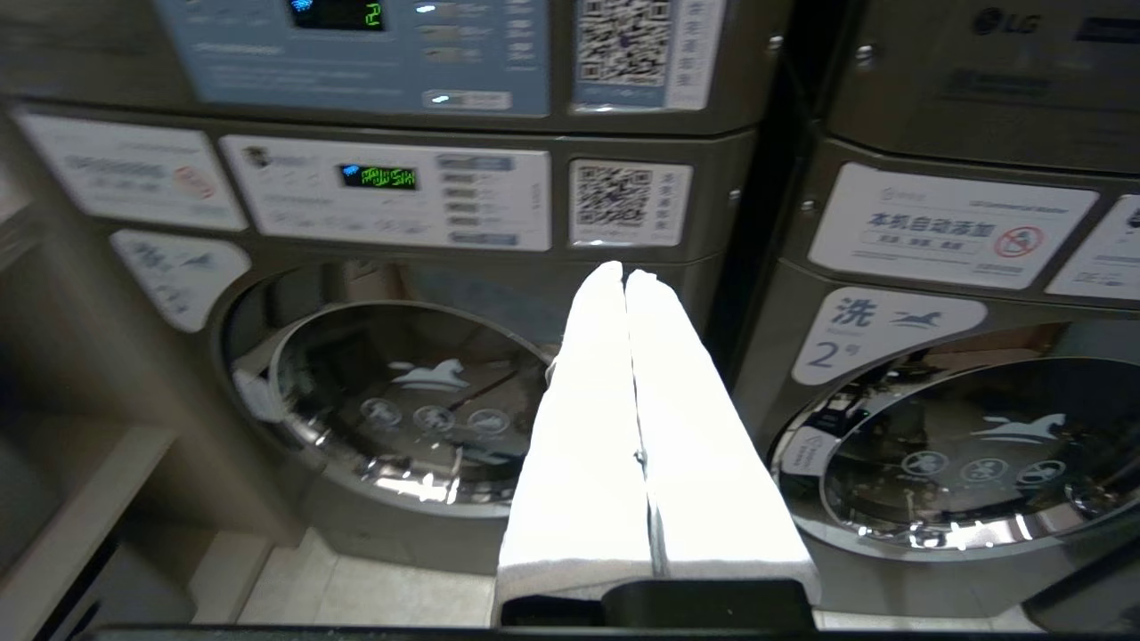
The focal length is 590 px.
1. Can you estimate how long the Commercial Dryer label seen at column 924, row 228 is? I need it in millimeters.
Roughly 192 millimeters.
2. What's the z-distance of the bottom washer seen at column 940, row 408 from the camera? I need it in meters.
Roughly 0.683 meters.
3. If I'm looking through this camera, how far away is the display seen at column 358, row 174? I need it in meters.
Roughly 0.498 meters.
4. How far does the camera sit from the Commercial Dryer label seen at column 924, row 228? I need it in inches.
Roughly 19.2 inches.
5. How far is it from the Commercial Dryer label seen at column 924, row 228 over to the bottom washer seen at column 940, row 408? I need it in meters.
Roughly 0.298 meters.
